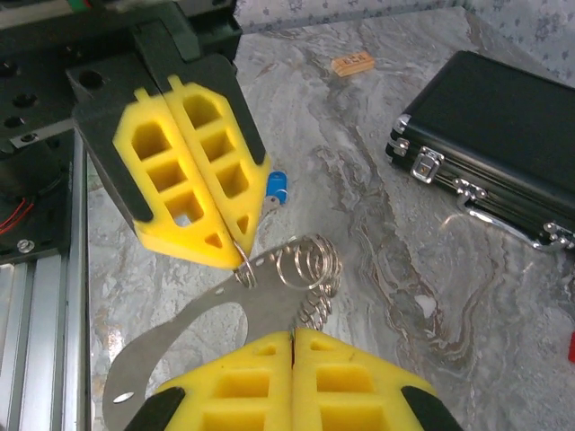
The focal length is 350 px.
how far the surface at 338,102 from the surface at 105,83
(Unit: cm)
43.0
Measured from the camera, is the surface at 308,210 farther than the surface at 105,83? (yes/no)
yes
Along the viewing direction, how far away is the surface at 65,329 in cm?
30.0
